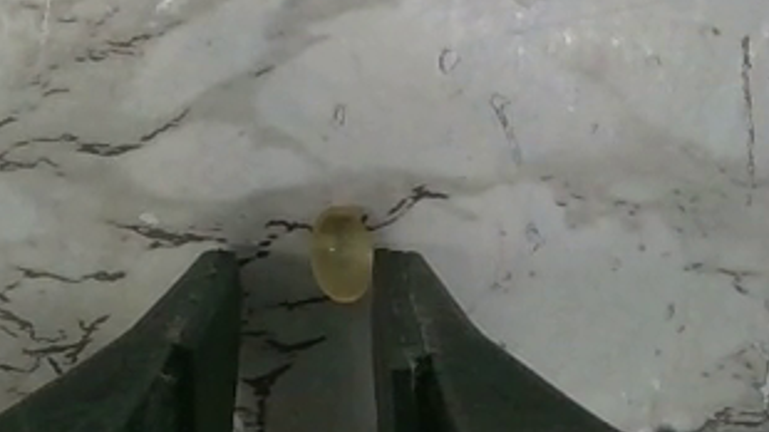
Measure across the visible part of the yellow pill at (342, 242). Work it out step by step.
Actual span ≈ 1.5 cm
Edge pixels: (342, 207), (342, 301)
Span in the image = 301 − 207 = 94 px
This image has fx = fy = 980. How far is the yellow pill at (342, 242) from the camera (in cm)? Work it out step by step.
Distance from the camera = focal length × actual span / span in the image = 980 × 1.5 / 94 = 15.6 cm
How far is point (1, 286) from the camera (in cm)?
15.3
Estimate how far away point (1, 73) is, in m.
0.150
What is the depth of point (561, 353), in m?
0.156
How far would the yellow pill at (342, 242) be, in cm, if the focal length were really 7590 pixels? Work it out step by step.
Distance from the camera = focal length × actual span / span in the image = 7590 × 1.5 / 94 = 121.1 cm
